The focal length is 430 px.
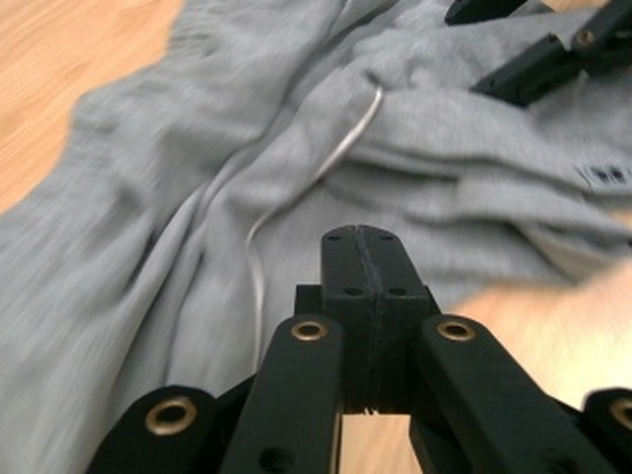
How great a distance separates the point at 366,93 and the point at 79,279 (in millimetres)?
146

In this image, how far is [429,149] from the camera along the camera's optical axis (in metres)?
0.179

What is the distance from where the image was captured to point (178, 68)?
0.747 ft

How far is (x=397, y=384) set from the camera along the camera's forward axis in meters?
0.082

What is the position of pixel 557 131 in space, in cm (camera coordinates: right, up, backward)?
(10.8, 4.7, -19.0)

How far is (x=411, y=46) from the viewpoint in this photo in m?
0.208

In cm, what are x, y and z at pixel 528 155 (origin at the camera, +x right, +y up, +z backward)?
(8.7, 3.4, -17.6)

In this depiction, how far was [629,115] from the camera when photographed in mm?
185

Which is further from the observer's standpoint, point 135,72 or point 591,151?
point 135,72

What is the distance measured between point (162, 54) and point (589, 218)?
24.9 centimetres

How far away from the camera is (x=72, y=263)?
7.33 inches

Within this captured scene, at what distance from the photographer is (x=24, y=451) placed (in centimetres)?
15.1

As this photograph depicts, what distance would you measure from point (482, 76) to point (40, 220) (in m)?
0.223

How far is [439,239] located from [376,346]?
0.108m

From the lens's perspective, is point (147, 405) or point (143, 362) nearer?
point (147, 405)

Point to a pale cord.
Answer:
(330, 157)

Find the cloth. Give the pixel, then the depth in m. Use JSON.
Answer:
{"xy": [222, 186], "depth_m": 0.197}

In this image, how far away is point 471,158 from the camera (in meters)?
0.178

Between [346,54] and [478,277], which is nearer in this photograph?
[478,277]
